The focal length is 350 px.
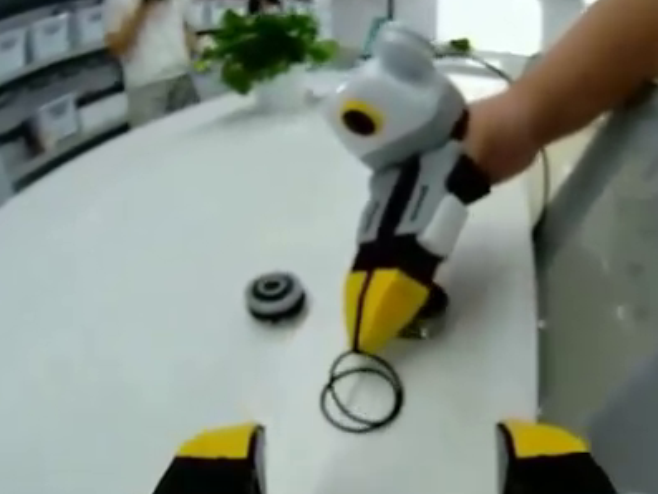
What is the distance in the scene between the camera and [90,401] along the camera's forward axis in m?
0.185

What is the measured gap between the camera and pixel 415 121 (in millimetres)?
192

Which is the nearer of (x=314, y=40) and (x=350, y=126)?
(x=350, y=126)

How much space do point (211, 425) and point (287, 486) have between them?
0.058 metres

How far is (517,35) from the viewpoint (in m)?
3.459

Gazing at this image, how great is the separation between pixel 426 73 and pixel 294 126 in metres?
0.579

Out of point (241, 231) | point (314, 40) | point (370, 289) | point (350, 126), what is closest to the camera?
point (370, 289)

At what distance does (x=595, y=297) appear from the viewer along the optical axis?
0.207m

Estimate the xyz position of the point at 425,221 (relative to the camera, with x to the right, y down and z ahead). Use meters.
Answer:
(0.052, -0.014, 0.185)

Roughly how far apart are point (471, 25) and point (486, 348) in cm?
481.9

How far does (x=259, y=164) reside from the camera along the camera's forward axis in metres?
0.533

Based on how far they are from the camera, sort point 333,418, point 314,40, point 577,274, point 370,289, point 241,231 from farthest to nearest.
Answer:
point 314,40 → point 241,231 → point 577,274 → point 370,289 → point 333,418

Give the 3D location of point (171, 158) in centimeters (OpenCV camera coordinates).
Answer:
(-32.0, -17.8, 64.5)

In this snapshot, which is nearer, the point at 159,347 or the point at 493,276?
the point at 159,347

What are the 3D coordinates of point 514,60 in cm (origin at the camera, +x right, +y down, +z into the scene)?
(216.1, -231.8, 341.7)

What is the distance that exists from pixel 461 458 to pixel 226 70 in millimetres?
938

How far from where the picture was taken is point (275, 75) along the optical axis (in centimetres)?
81.4

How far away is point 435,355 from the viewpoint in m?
0.203

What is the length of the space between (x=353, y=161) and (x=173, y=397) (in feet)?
1.315

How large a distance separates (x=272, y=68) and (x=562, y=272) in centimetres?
79.4

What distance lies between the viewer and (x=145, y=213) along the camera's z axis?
1.405 ft

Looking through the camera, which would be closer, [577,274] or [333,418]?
[333,418]

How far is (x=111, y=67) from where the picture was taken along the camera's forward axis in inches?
85.13
